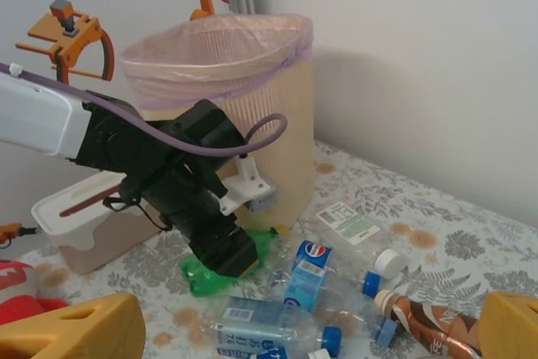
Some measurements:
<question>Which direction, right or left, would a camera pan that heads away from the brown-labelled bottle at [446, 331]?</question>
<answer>left</answer>
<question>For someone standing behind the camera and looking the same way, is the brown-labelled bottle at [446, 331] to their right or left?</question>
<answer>right</answer>
